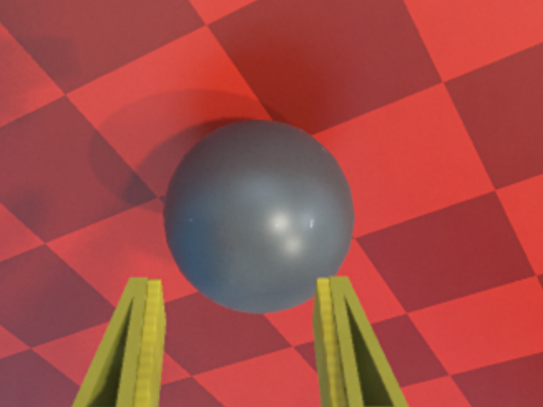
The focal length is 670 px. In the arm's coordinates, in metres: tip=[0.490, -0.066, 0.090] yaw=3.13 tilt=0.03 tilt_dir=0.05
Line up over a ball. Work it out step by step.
Ball: pixel (258, 216)
Where the gripper would land: (246, 29)
Offset right in the picture ~ 0.003 m
Offset up in the picture ~ -0.021 m
Picture right, in the arm's axes = (cos(yaw), sin(yaw)) = (cos(3.13), sin(3.13)) = (-1.000, 0.012)
Picture up, in the arm's axes = (-sin(yaw), cos(yaw)) = (-0.012, -1.000)
Move = offset right * picture right + offset up * picture up = 0.003 * (-1.000, 0.012) + (-0.021) * (-0.012, -1.000) = (-0.003, 0.021) m
Target = tip + move = (0.490, -0.066) + (-0.003, 0.021) = (0.487, -0.045) m
Length of the move = sqrt((-0.003)**2 + 0.021**2) = 0.021 m
Lined up before moving (within 0.02 m)? 0.021 >= 0.02, so no
